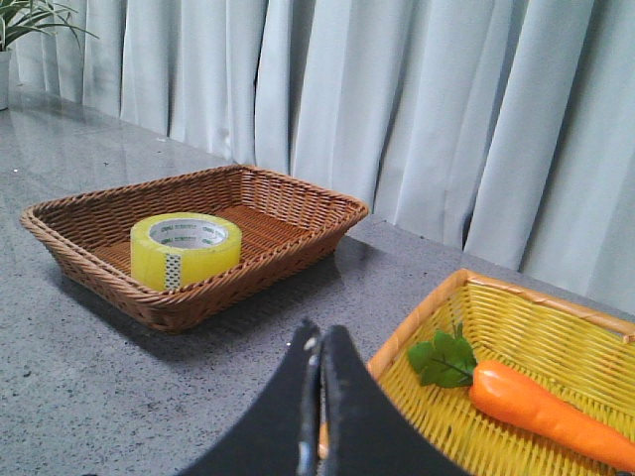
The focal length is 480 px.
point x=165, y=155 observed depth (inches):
37.0
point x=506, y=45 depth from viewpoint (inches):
23.6
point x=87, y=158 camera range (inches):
34.1
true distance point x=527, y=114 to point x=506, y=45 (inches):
3.5
